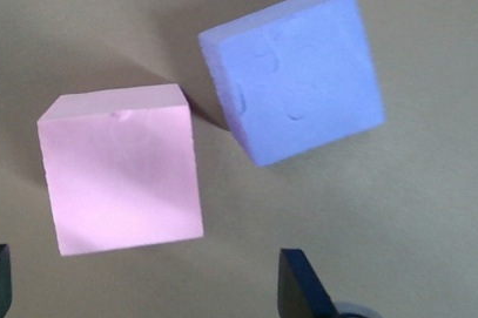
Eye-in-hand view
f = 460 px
Camera's view: is rightward or leftward the way to push the light blue block at (291, 67) so it ends up touching the pink block at (116, 147)? Answer: Leftward
If this photo were flipped left-to-right, would the light blue block at (291, 67) be to the right or left of the pink block at (116, 147)? Answer: Left
